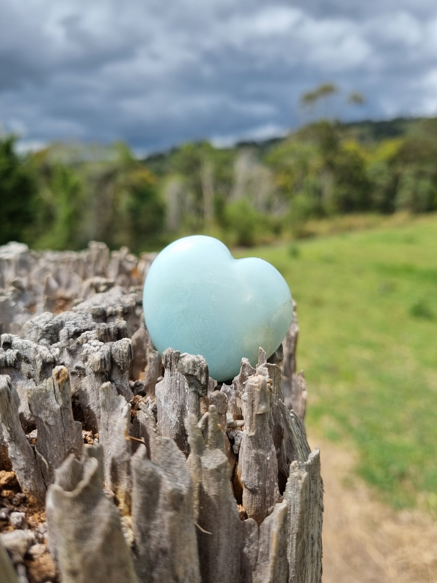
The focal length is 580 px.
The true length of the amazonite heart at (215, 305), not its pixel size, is 5cm.
